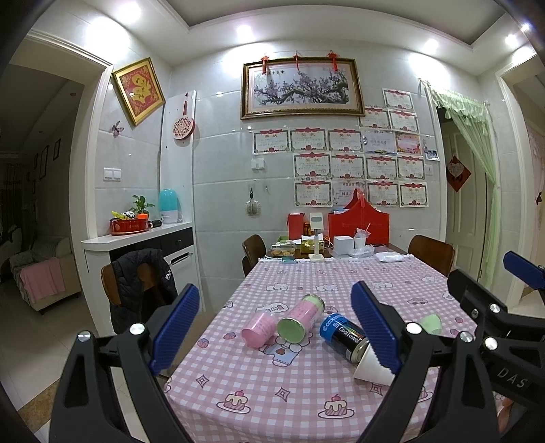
Give me the range from the camera to the spot at pixel column 436, row 265.
A: 0.85 metres B: 0.49 metres C: 0.28 metres
Answer:
A
Does the spot at pixel column 156, row 322 appear deeper in the image than the spot at pixel column 246, row 160?
A: Yes B: No
Answer:
B
Is the spot at pixel column 416, row 184 less than 3 metres away from where the picture was taken?
A: Yes B: No
Answer:
A
